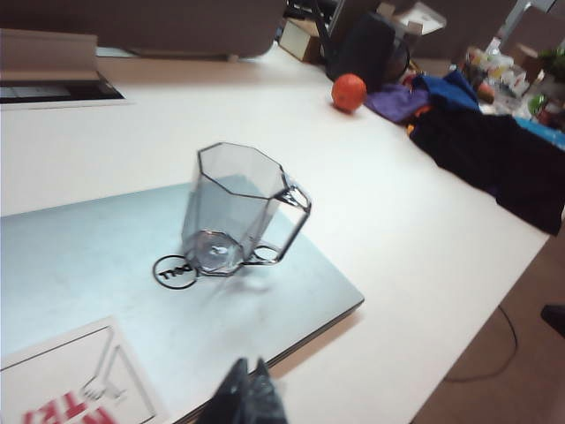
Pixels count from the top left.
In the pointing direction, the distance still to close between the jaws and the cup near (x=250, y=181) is 28 centimeters.
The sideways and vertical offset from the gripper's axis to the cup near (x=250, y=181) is 3 centimeters to the left and 8 centimeters down.
